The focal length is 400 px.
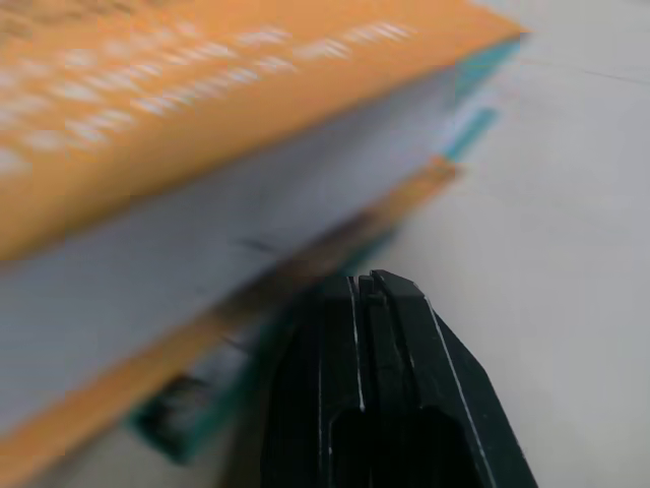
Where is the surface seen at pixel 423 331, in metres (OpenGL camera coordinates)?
(0.017, -0.015, -0.066)

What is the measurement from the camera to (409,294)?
7.5 centimetres

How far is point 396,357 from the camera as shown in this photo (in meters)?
0.063

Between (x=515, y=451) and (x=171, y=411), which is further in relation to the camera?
(x=171, y=411)

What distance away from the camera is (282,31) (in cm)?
8.1

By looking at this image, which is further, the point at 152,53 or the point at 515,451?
the point at 152,53

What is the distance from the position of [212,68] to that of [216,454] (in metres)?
0.074

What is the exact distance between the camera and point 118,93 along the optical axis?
6.8 centimetres

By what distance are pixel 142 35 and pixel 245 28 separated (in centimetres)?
2.0

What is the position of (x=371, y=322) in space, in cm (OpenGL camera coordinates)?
(0.9, -1.3, -6.8)

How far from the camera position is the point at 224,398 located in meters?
0.082

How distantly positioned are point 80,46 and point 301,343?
0.224 ft

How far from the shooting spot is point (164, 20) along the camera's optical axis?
82mm

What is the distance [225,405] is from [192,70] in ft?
0.215

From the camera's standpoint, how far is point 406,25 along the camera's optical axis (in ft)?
0.292

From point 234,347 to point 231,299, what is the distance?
1.1cm

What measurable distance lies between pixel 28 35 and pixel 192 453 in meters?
0.086

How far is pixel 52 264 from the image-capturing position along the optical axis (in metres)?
0.061

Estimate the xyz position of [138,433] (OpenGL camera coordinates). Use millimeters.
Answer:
(-36, -38, -79)

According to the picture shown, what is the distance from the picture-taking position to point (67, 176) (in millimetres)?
60
